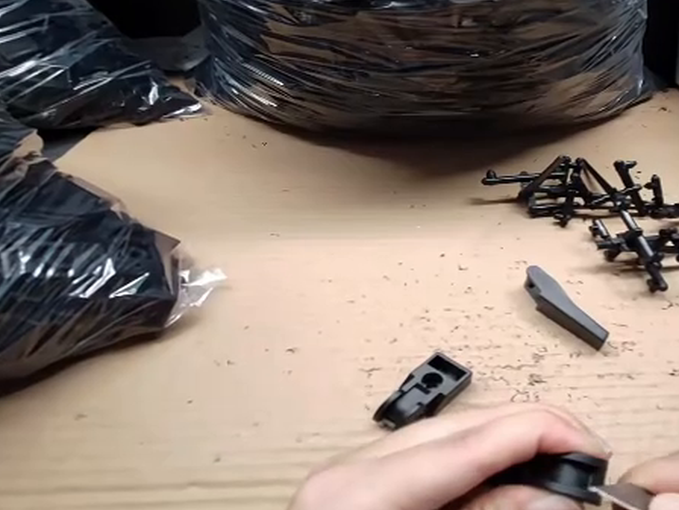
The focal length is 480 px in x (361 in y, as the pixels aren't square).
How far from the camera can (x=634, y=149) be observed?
305mm

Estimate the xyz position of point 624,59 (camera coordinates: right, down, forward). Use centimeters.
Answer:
(18.3, -17.2, 27.1)

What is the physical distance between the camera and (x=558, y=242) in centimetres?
24.8

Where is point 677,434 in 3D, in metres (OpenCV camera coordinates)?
(0.127, 0.092, 0.159)

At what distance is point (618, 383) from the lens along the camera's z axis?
179mm

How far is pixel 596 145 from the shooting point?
0.317 m

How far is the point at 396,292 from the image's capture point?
0.795ft

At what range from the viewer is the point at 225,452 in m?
0.198

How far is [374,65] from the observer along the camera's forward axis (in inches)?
9.90

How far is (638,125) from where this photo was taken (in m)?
0.333

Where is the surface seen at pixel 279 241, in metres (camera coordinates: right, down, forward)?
(-0.029, -0.010, 0.285)

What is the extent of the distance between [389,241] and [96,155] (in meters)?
0.233

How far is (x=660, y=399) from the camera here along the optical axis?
0.170 metres
